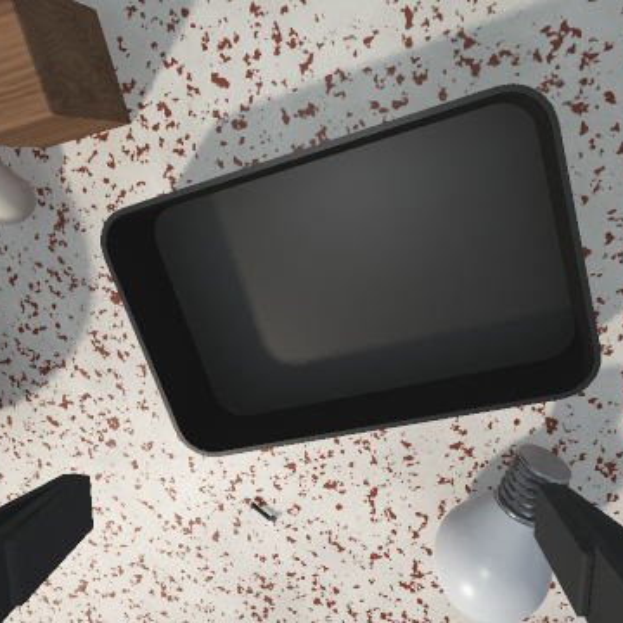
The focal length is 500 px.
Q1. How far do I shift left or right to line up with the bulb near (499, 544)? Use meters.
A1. 0.068 m right

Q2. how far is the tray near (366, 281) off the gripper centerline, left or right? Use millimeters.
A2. 10 mm right

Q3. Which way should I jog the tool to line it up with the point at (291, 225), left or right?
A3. Left

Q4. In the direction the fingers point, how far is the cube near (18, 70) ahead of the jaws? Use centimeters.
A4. 10.9 cm

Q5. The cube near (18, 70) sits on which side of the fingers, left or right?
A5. Left

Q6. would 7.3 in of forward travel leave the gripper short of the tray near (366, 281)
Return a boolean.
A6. False

